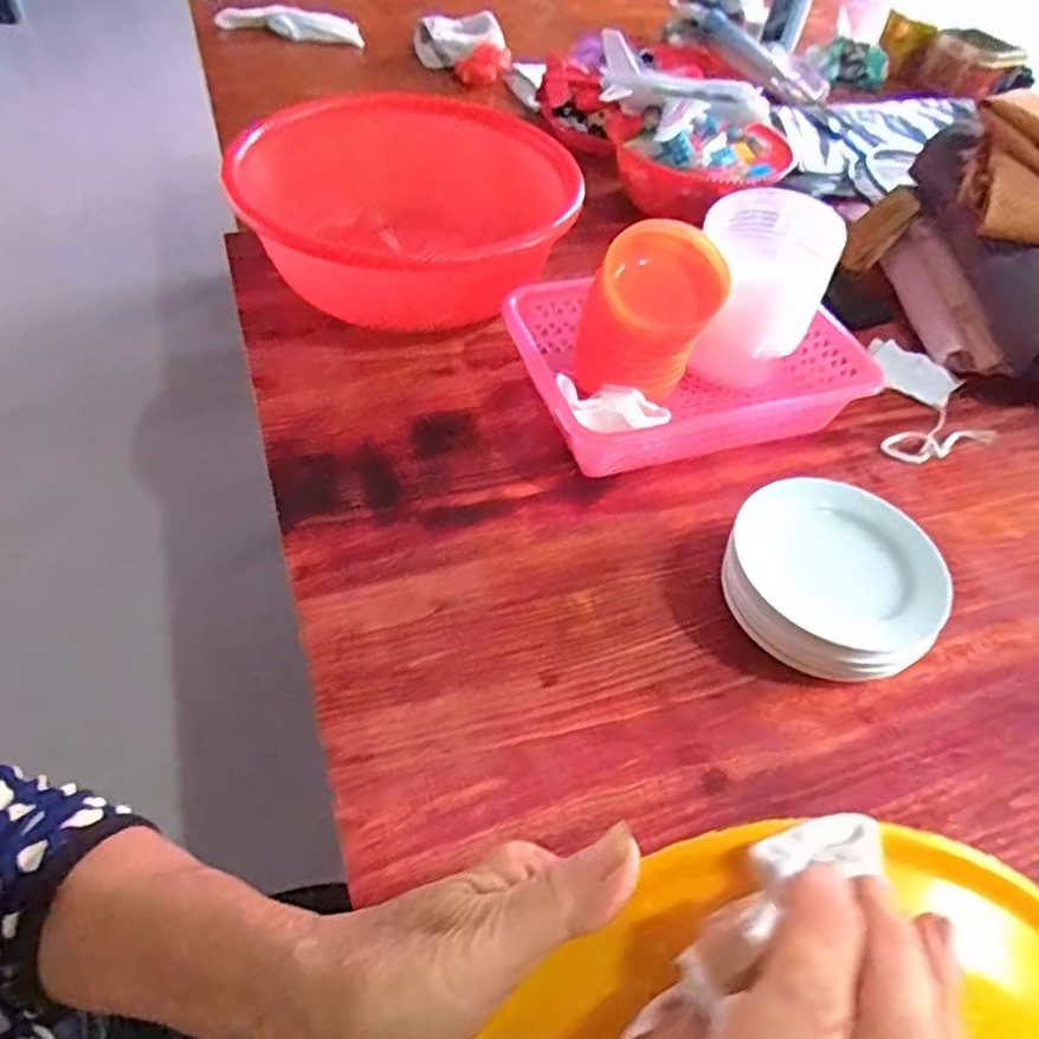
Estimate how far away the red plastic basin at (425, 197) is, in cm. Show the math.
Endpoints: (220, 180), (583, 206)
Physical size ≈ 39.7 cm
Size in pixels = √((583 − 220)² + (206 − 180)²) = 364 px
Focal length ≈ 710 px
Distance = focal length × physical size ÷ size in pixels = 710 × 39.7 ÷ 364 = 77.4 cm
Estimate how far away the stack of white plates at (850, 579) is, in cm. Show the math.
Endpoints: (720, 583), (953, 583)
Physical size ≈ 16.9 cm
Size in pixels = 953 − 720 = 233 px
Distance = focal length × physical size ÷ size in pixels = 710 × 16.9 ÷ 233 = 51.5 cm
